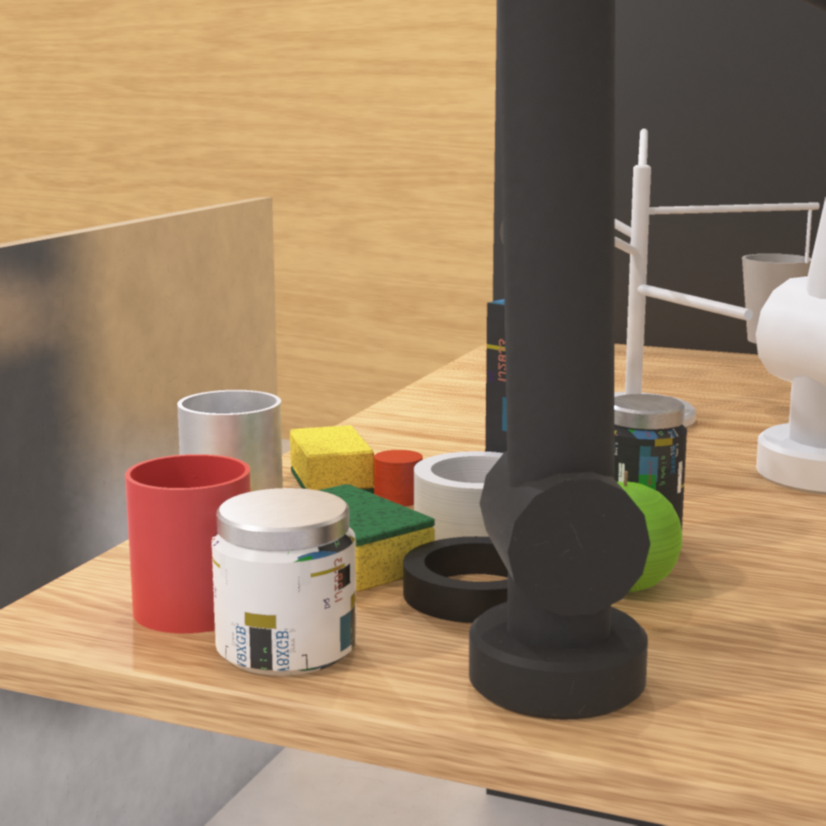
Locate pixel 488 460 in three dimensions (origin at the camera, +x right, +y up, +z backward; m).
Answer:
(0.062, -0.039, -1.121)

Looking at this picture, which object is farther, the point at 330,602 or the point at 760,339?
the point at 760,339

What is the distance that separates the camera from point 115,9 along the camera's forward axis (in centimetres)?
400.1

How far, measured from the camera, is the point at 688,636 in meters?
0.89

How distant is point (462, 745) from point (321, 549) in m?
0.14

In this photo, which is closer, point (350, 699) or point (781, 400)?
point (350, 699)

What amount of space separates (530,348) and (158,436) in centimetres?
108.6

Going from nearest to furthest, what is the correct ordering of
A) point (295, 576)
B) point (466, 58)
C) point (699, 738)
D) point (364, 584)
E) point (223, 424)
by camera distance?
point (699, 738) → point (295, 576) → point (364, 584) → point (223, 424) → point (466, 58)

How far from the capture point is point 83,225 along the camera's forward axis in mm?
4256

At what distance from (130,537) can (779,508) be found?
548mm

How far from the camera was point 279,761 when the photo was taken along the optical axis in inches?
84.53

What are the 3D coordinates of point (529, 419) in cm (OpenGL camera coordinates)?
(6.4, -0.3, -75.6)

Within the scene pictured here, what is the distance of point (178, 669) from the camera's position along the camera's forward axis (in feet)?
2.75

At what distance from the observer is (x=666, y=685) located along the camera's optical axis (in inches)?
32.13

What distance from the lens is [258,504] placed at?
33.40 inches

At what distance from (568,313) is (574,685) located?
0.21 meters

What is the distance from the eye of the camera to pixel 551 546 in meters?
0.75
